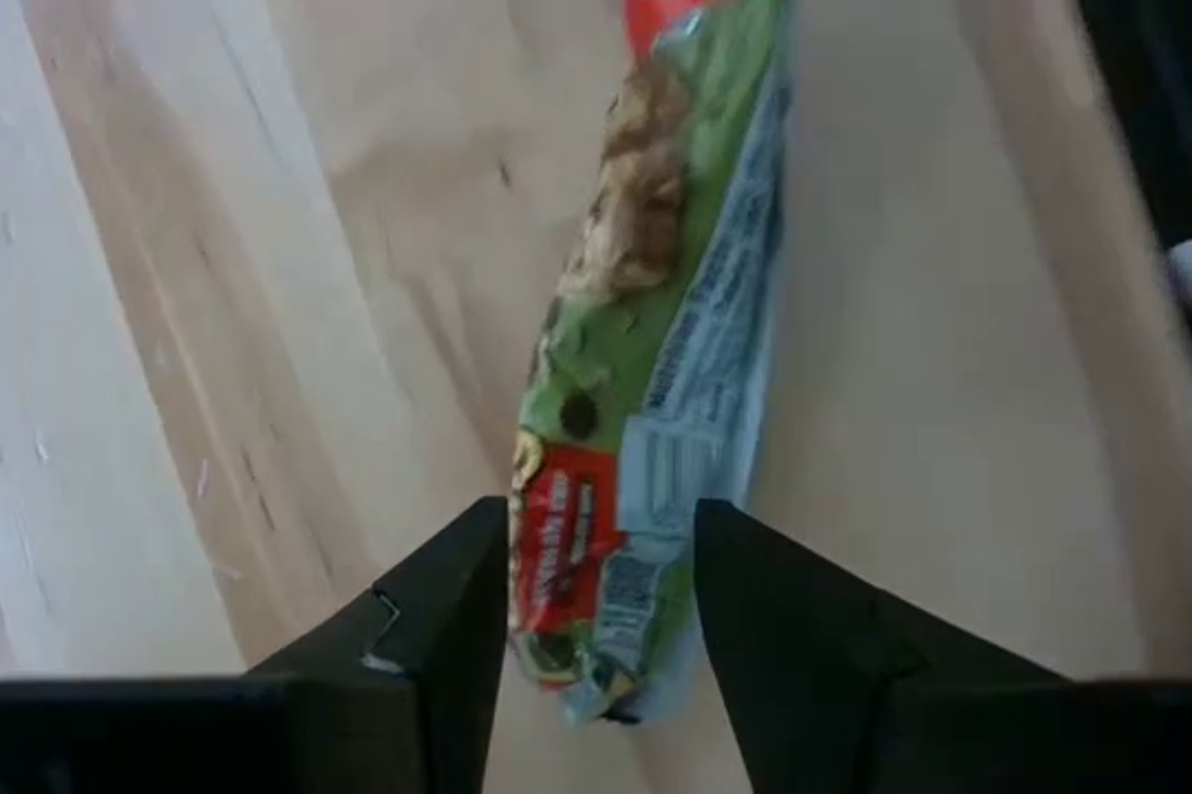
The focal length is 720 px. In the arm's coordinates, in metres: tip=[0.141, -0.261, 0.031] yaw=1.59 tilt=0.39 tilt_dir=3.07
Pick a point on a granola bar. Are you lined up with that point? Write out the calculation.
Granola bar: at (654, 331)
Going straight down, the gripper lands at: (597, 523)
Error right in the picture ≈ 0.010 m
Error up in the picture ≈ 0.031 m
Picture right, in the arm's axes = (cos(yaw), sin(yaw)) = (cos(1.59), sin(1.59)) = (-0.019, 1.000)
Picture up, in the arm's axes = (-sin(yaw), cos(yaw)) = (-1.000, -0.019)
Move = error right × picture right + error up × picture up = 0.010 × (-0.019, 1.000) + 0.031 × (-1.000, -0.019) = (-0.031, 0.009) m
Target = tip + move = (0.141, -0.261) + (-0.031, 0.009) = (0.110, -0.252) m
Length of the move = √((-0.031)² + 0.009²) = 0.032 m
Lined up (within 0.02 m)? 0.032 ≥ 0.02, so no
